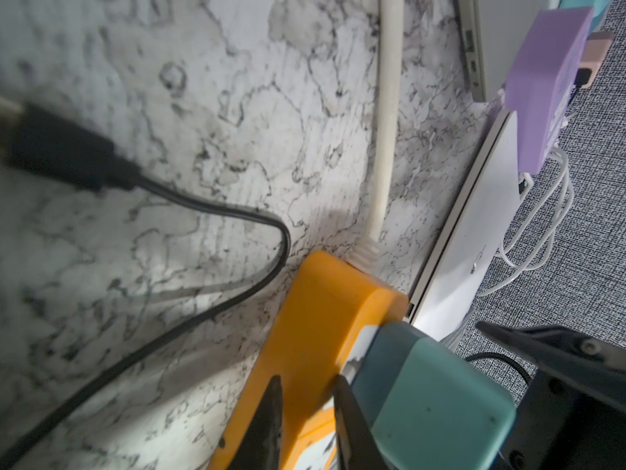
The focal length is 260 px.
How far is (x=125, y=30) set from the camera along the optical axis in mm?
43

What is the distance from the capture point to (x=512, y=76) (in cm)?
20.1

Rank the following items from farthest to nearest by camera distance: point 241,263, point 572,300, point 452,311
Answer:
point 572,300 → point 452,311 → point 241,263

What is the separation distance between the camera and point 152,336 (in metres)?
0.067

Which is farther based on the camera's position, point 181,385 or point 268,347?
point 268,347

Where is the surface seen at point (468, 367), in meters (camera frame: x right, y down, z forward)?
(0.054, 0.043, 0.093)

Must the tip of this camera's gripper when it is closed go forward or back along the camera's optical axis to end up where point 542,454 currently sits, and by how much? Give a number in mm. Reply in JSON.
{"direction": "forward", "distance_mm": 27}

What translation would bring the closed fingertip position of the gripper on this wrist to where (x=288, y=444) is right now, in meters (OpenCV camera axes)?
(-0.004, 0.017, -0.004)

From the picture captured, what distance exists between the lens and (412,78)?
0.111 metres

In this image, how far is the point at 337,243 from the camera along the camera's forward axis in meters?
0.116

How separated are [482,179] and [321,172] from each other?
168 mm

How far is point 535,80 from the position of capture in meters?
0.194

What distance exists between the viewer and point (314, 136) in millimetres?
83

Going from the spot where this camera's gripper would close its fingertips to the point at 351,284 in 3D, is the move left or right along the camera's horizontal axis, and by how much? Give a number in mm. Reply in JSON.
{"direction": "right", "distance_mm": 18}

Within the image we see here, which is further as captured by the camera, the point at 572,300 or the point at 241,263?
the point at 572,300

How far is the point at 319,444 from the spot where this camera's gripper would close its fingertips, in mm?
29

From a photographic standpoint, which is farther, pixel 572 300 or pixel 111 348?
pixel 572 300

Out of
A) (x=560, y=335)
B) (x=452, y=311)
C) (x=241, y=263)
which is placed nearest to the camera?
(x=241, y=263)

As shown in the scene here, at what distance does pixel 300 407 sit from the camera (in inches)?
3.57

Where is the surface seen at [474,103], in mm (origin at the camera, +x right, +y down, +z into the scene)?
(97, -75, 166)

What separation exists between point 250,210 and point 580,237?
0.698 metres

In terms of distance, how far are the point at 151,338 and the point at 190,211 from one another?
1.33 inches

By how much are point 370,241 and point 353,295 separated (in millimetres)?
33

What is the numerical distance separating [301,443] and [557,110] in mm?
292

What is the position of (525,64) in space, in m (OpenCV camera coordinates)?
(0.148, -0.112, 0.193)

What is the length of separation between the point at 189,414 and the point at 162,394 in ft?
0.057

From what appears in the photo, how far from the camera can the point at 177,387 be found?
79mm
